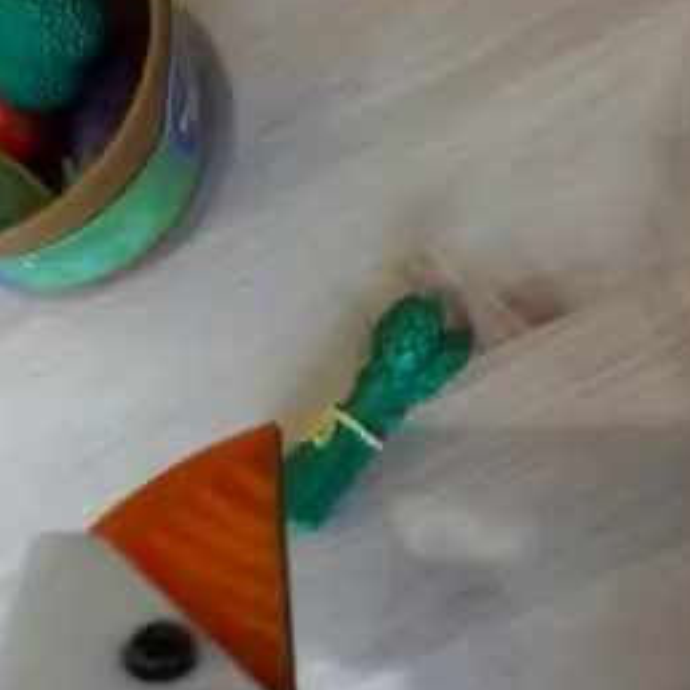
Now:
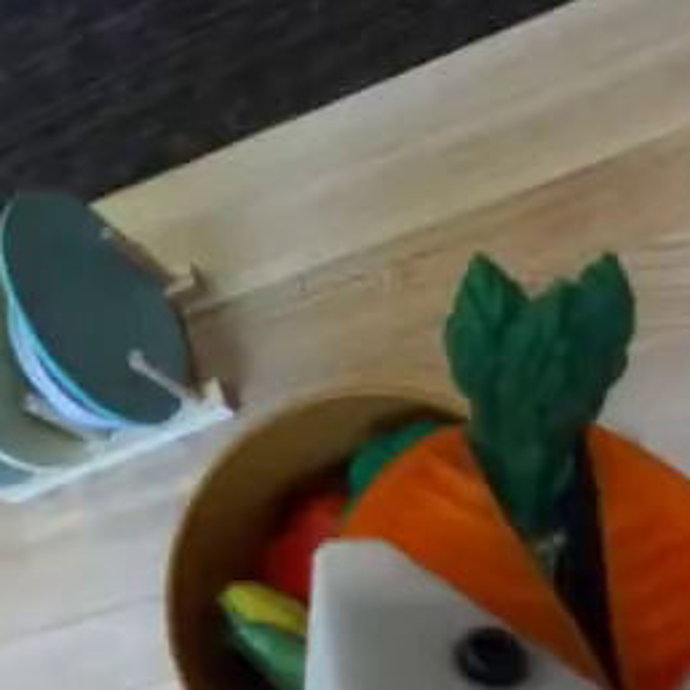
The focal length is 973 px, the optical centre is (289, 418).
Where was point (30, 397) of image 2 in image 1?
out of view
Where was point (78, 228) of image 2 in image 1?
out of view
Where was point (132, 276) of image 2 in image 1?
out of view
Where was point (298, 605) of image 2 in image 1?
out of view
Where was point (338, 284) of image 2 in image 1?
out of view
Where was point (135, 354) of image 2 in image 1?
out of view
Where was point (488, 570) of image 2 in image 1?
on the gripper
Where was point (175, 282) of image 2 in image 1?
out of view
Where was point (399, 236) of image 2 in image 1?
out of view
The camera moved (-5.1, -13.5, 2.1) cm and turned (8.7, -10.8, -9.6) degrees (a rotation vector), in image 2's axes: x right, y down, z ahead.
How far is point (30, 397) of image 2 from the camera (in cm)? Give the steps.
Match in image 1: out of view, so can't triangulate
Estimated depth: about 42.4 cm
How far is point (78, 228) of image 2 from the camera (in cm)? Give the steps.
Match in image 1: out of view, so can't triangulate
Estimated depth: about 43.0 cm
